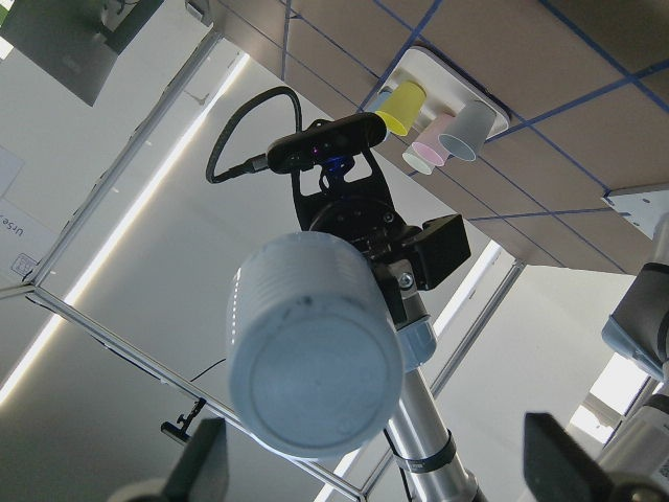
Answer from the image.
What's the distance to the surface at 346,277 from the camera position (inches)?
6.6 in.

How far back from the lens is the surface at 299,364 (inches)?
6.0 in.

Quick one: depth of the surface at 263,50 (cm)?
131.1 cm.

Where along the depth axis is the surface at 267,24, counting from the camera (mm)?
1137 mm.

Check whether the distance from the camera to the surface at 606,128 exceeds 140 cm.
No.

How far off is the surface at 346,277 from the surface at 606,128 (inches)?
26.4 in.

